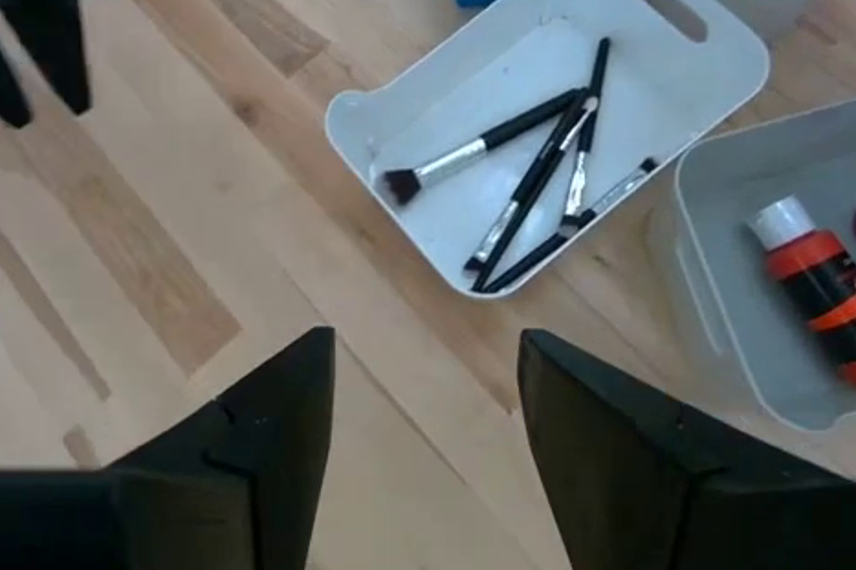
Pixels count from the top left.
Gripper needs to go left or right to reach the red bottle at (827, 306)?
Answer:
right
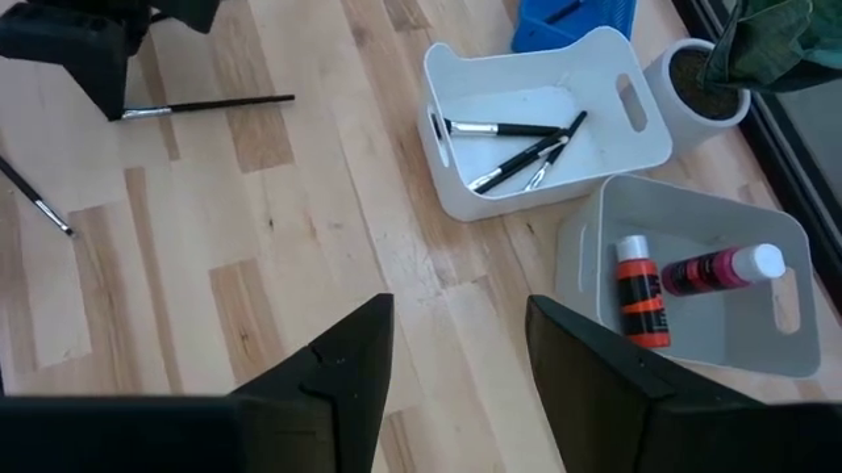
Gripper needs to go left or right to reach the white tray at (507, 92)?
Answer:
right
